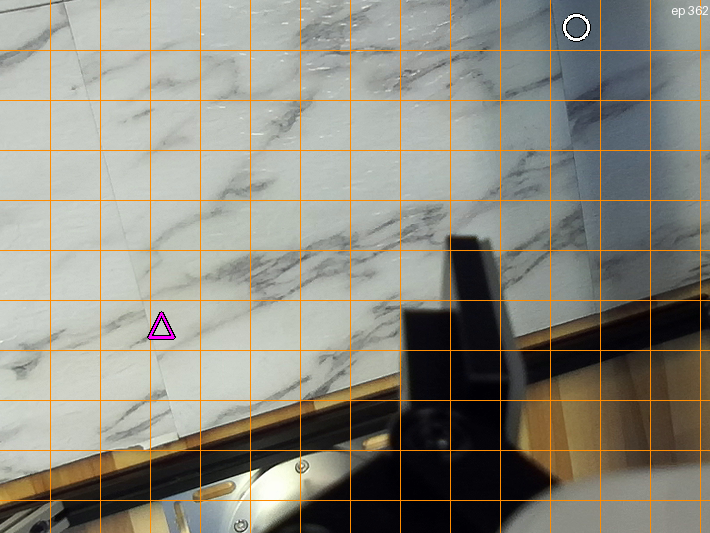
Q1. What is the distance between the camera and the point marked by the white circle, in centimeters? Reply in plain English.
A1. Its depth is about 60.7 centimetres.

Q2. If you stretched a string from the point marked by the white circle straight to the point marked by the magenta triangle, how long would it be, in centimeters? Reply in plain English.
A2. roughly 33.6 centimetres

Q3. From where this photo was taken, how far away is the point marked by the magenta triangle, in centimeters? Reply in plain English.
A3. It's about 56.6 centimetres away.

